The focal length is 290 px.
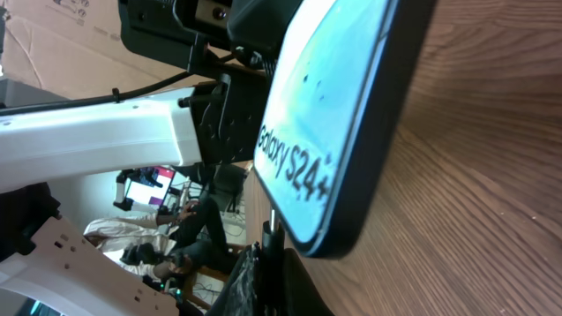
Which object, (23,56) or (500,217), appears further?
(23,56)

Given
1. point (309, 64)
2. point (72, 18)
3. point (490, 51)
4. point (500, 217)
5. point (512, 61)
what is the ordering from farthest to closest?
point (72, 18), point (490, 51), point (512, 61), point (500, 217), point (309, 64)

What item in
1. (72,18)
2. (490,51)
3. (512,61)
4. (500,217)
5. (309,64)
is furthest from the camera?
(72,18)

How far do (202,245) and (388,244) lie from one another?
2.054 meters

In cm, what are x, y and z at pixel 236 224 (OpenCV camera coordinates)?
(-56.0, 82.8, 356.7)

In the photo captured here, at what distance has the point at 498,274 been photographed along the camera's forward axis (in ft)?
0.652

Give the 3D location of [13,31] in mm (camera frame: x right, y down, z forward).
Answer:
(-595, -282, 629)

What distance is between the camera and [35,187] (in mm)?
276

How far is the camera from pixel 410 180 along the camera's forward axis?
0.300 meters

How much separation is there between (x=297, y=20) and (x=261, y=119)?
12.5 centimetres

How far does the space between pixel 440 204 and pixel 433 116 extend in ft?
0.322

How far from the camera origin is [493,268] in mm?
202

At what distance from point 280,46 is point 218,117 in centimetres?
10.8

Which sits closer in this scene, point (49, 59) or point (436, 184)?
point (436, 184)

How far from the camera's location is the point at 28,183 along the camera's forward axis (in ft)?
0.752

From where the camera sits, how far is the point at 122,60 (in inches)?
26.47

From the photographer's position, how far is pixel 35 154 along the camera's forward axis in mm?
219

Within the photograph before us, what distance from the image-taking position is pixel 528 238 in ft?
0.627

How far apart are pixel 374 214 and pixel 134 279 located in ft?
0.973

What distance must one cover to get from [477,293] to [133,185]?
3.444 meters

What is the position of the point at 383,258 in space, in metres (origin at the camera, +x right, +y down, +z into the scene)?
(0.105, 0.103, 0.295)

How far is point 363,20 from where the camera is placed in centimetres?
5.0

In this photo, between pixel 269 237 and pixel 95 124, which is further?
pixel 95 124
